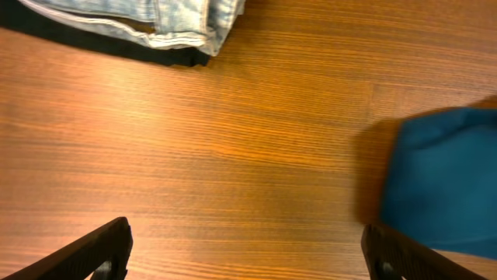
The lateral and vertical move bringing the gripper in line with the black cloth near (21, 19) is 0.207 m to the left and 0.071 m up.
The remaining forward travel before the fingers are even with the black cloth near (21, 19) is 0.182 m.
